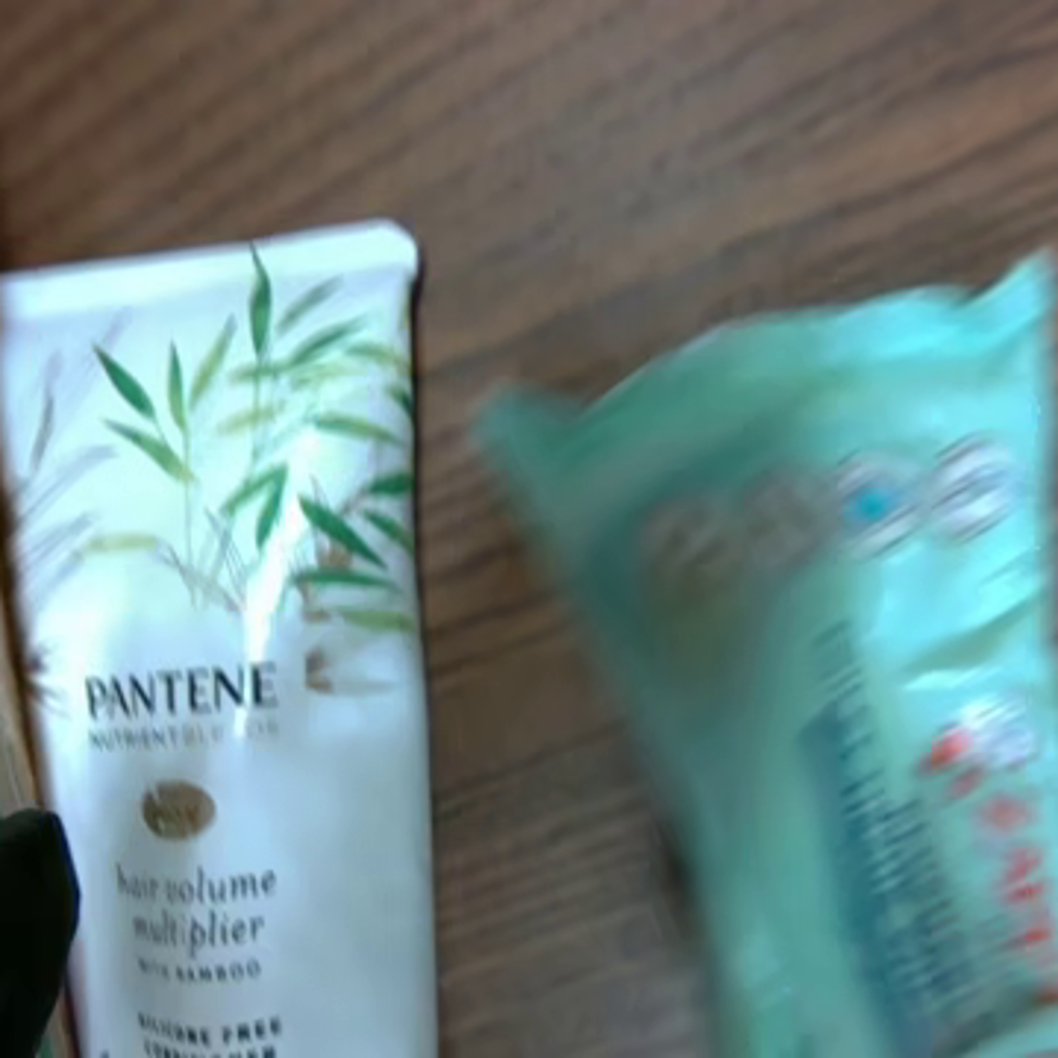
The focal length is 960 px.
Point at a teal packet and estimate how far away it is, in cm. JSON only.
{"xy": [786, 509], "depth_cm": 14.0}
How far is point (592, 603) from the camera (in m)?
0.157
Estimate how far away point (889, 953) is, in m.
0.147
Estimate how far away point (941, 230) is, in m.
0.151
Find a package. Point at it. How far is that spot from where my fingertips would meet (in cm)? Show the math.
Where the fingertips would meet: pixel (549, 870), depth ≈ 9.5 cm
Package: pixel (192, 371), depth ≈ 14.4 cm
Ahead = object depth - fingertip depth = 14.4 - 9.5 = 4.9 cm
Right of the fingertips ≈ -5.5 cm
Down from the fingertips ≈ -5.8 cm
Total distance = √(ahead² + right² + down²) = √(4.9² + (-5.5)² + (-5.8)²) = 9.4 cm
